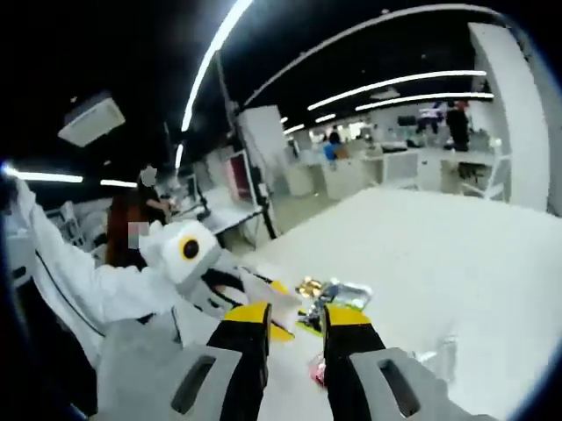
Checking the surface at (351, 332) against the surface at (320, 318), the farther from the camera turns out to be the surface at (320, 318).
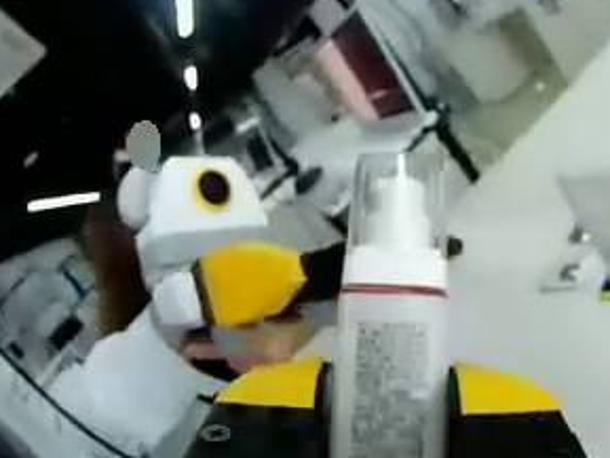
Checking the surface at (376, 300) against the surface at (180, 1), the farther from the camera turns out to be the surface at (180, 1).
